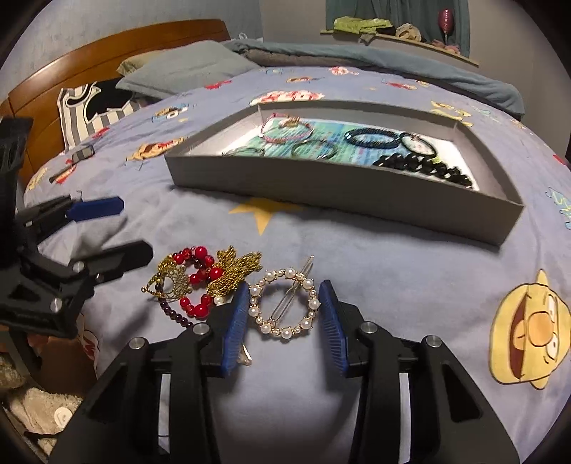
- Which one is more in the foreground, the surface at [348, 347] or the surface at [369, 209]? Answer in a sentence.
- That would be the surface at [348, 347].
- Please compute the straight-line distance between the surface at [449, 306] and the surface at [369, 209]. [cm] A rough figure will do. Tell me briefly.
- Approximately 8 centimetres.
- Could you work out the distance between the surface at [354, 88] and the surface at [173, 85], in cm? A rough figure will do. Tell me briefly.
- Just about 65 centimetres.
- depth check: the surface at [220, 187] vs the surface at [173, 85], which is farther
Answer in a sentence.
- The surface at [173, 85] is deeper.
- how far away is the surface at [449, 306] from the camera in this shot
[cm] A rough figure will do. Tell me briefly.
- Approximately 9 centimetres.
